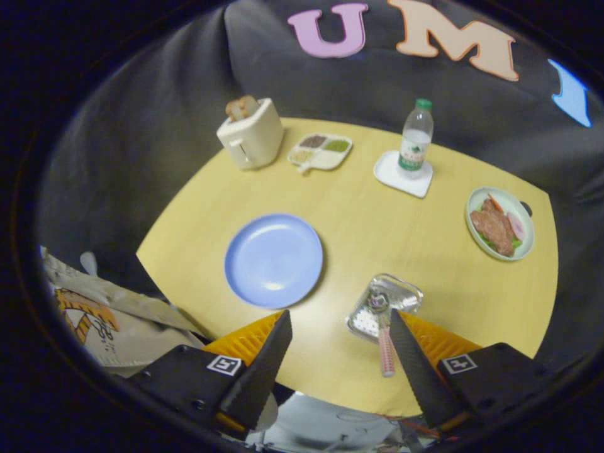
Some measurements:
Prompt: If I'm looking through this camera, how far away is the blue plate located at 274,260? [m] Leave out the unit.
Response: 0.405

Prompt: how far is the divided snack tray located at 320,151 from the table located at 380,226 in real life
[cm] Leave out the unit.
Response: 30.3

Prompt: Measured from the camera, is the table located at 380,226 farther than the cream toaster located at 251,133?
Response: No.

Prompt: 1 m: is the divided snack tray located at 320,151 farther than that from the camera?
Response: No.

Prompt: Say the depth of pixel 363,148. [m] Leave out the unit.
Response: 0.528

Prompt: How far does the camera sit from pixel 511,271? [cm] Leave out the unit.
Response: 23.9

